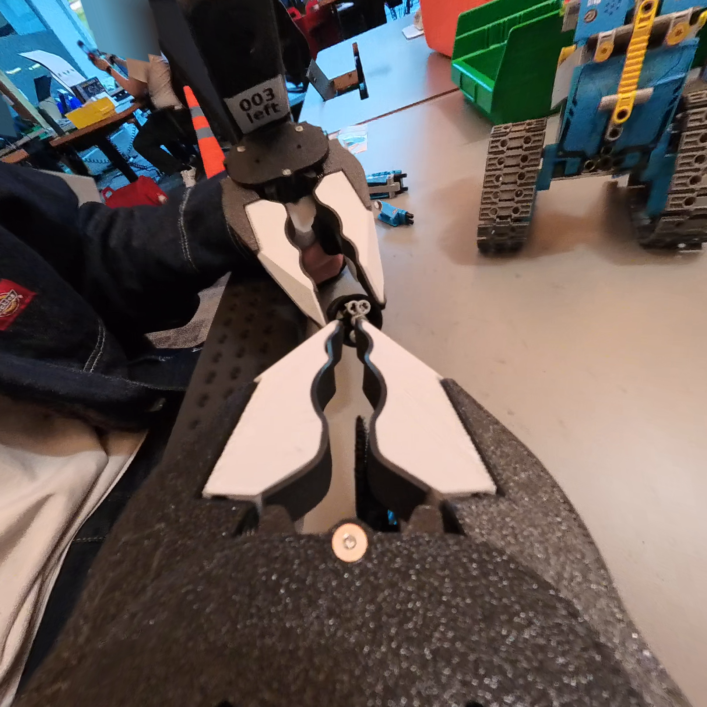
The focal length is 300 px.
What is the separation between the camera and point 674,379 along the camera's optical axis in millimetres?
171

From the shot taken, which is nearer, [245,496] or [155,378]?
[245,496]

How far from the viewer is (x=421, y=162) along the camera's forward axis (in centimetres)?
42.1

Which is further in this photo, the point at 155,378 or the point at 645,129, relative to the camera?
the point at 155,378

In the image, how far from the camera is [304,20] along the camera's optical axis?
7.270ft

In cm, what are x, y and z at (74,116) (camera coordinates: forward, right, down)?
(235.1, -221.4, -187.5)

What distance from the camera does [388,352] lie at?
10.9cm

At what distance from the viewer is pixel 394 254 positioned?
313mm

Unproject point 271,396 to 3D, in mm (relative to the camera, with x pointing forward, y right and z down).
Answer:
(89, -25, 13)

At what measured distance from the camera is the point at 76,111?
232.7 centimetres

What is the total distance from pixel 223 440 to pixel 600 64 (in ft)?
0.964

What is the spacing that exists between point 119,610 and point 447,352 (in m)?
0.211

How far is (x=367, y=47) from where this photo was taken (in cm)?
108.9

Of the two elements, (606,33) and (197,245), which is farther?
(197,245)

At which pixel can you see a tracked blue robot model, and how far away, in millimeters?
(619, 126), 190 millimeters

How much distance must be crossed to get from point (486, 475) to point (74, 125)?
378.2 centimetres

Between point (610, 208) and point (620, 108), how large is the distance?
0.358 ft

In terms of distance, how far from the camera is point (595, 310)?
0.211 m
